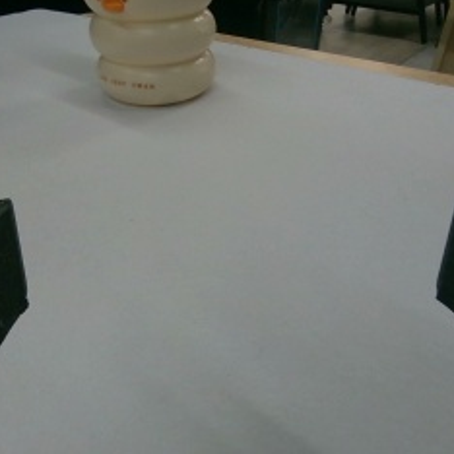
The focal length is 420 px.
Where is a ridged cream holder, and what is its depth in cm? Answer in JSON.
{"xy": [152, 47], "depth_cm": 31.3}
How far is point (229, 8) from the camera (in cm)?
148.0
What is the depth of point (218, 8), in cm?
146.3
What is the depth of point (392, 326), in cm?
16.5
